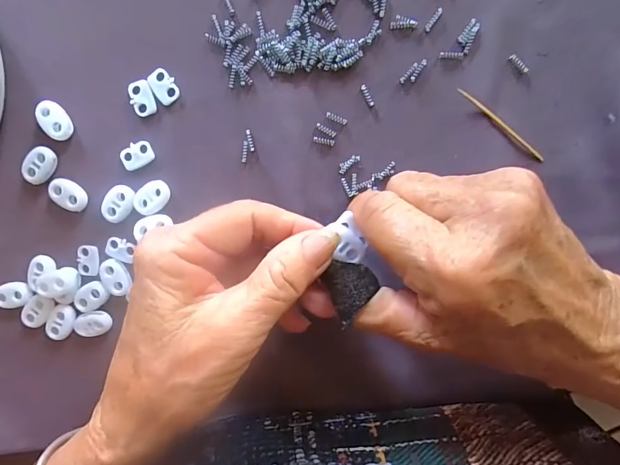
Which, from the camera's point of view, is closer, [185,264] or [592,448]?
[185,264]

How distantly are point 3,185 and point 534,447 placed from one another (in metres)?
0.322

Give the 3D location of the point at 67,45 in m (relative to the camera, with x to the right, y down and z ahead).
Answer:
(-0.134, -0.103, 0.200)

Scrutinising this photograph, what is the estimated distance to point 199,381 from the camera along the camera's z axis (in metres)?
0.137

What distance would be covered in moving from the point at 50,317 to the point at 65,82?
0.138 meters

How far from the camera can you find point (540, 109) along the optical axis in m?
0.197

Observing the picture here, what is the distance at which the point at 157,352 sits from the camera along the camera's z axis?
0.136 metres

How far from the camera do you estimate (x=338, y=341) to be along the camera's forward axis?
0.779 ft

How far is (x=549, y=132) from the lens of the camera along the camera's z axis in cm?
19.9

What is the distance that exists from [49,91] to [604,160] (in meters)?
0.302

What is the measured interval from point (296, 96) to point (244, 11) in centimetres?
5.1

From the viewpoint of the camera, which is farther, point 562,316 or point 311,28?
point 311,28

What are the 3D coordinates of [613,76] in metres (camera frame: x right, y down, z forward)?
(0.153, -0.079, 0.193)

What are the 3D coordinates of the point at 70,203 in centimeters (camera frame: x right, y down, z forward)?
(-13.7, -1.7, 20.8)

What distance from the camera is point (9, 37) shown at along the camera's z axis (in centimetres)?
20.1

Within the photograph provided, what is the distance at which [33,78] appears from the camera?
0.664ft

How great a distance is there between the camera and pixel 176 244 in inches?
5.66

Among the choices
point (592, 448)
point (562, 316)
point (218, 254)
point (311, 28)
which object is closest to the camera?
point (562, 316)

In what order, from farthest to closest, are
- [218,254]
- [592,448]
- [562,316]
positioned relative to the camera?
[592,448]
[218,254]
[562,316]

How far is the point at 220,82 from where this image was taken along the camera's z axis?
0.659ft

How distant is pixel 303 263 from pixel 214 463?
0.427 feet

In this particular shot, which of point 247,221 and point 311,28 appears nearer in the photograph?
point 247,221

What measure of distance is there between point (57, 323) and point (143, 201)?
0.094m
